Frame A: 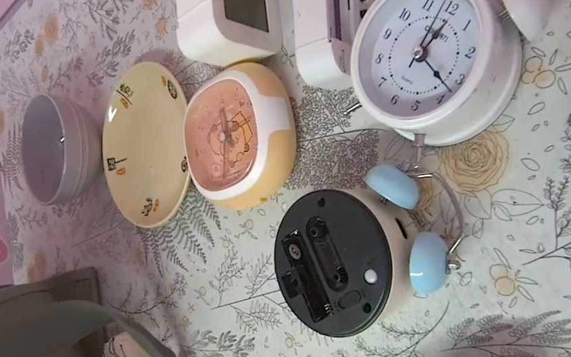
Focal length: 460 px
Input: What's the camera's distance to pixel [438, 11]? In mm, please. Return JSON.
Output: {"value_mm": 249}
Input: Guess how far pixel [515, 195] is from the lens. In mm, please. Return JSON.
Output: {"value_mm": 263}
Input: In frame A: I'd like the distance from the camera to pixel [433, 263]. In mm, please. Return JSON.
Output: {"value_mm": 256}
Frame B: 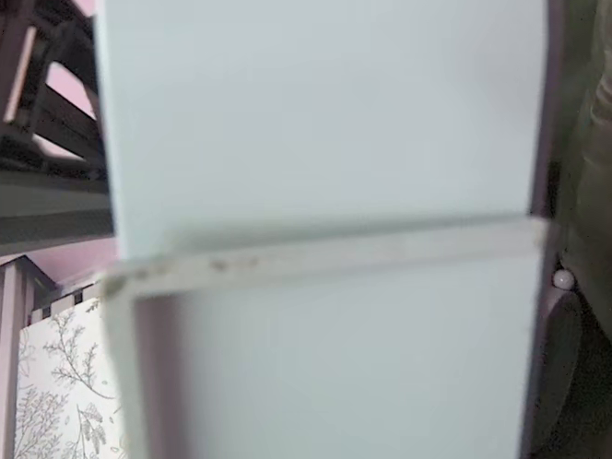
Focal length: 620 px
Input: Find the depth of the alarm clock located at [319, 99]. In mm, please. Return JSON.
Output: {"value_mm": 55}
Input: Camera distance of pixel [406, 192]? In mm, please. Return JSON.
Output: {"value_mm": 58}
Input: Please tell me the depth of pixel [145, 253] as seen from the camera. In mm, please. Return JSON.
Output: {"value_mm": 59}
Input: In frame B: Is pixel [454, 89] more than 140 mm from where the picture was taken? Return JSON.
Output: {"value": false}
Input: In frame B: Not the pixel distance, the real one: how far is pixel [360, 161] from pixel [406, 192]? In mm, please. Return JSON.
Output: {"value_mm": 5}
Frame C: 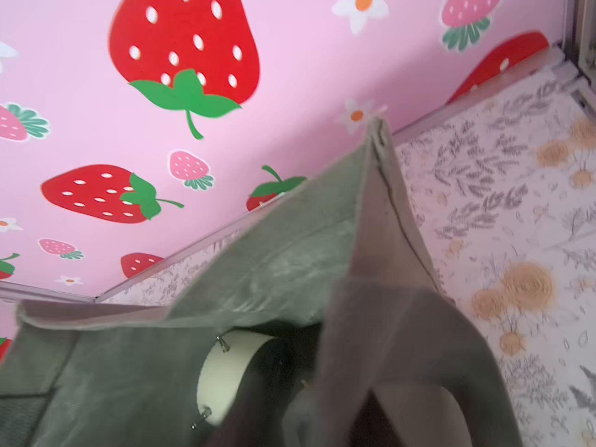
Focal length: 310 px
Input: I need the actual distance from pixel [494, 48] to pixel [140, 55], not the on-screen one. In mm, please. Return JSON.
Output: {"value_mm": 428}
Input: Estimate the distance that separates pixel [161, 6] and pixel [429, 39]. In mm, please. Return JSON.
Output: {"value_mm": 296}
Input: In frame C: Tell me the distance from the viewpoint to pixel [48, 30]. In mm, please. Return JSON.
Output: {"value_mm": 328}
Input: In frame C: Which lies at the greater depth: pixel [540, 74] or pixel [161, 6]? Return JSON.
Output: {"value": "pixel [540, 74]"}
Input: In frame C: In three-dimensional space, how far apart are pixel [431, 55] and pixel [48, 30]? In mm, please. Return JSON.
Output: {"value_mm": 430}
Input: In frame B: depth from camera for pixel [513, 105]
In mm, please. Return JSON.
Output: {"value_mm": 56}
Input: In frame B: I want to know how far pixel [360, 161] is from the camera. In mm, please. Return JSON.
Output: {"value_mm": 57}
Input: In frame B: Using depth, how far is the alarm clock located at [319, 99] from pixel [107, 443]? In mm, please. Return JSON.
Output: {"value_mm": 444}
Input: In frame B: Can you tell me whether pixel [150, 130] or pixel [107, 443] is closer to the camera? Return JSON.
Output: {"value": "pixel [150, 130]"}
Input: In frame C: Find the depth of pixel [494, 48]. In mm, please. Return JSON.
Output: {"value_mm": 372}
